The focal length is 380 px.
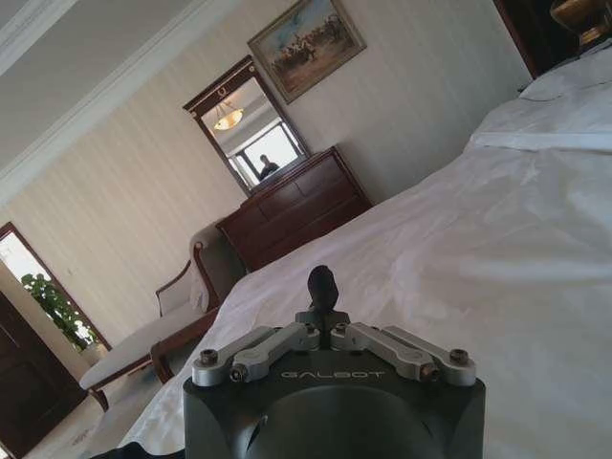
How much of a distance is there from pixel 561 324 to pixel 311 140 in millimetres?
3069

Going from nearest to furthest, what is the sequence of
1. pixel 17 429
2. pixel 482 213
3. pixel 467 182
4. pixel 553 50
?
1. pixel 482 213
2. pixel 467 182
3. pixel 553 50
4. pixel 17 429

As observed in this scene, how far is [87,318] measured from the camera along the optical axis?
4.15 metres

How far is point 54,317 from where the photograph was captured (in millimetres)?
4764

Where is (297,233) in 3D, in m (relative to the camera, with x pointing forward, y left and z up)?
(3.043, 0.028, -0.007)

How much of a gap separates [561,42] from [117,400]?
188.12 inches

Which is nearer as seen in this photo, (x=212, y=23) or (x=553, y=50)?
(x=553, y=50)

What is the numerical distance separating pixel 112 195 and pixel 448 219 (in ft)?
12.09

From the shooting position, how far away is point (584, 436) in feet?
0.94

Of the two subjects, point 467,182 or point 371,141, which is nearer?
point 467,182

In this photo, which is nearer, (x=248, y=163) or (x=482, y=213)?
(x=482, y=213)

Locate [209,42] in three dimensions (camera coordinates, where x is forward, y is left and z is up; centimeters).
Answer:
(321.0, 78.8, 164.5)

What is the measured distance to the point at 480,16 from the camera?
9.424ft

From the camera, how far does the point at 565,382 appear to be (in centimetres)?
33.0

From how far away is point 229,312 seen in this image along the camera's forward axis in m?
1.25

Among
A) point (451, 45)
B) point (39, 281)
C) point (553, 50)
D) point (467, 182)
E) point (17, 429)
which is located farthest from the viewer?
point (39, 281)

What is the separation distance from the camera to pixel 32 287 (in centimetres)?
444.9

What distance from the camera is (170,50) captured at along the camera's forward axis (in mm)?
3257

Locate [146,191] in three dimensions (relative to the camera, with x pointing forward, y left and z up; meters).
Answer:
(3.659, 1.513, 0.404)

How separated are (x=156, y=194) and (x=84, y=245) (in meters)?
1.03

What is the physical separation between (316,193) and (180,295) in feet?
5.96

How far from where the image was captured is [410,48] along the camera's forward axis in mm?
3001

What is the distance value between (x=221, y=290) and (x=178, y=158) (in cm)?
135.6
